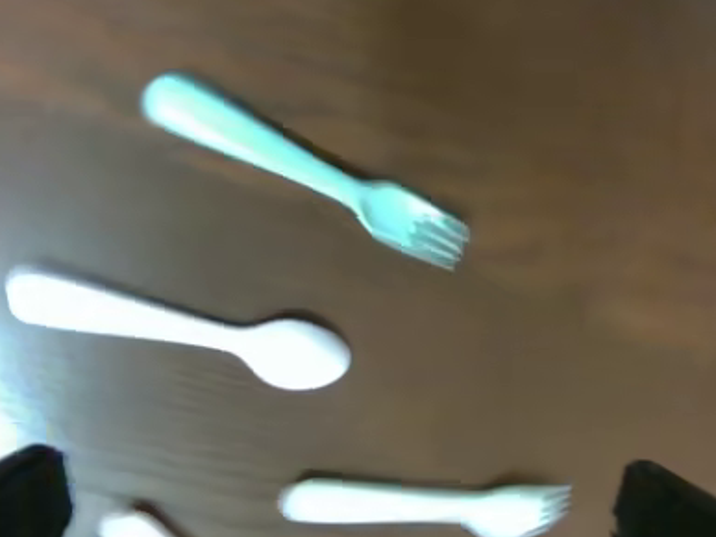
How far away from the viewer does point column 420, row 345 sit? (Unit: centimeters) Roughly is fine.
It's 31 centimetres away.
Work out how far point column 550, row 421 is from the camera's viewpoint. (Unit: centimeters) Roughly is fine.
That's 34 centimetres.
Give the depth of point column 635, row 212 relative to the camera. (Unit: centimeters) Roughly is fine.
Estimated at 33 centimetres.
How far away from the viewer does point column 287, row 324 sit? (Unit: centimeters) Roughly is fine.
It's roughly 29 centimetres from the lens.
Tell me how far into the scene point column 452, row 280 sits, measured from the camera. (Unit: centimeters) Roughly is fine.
Maybe 31 centimetres.
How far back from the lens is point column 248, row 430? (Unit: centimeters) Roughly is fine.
Estimated at 30 centimetres.
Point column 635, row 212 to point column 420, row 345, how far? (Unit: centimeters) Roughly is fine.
That's roughly 14 centimetres.
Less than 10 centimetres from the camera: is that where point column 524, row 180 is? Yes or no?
No.
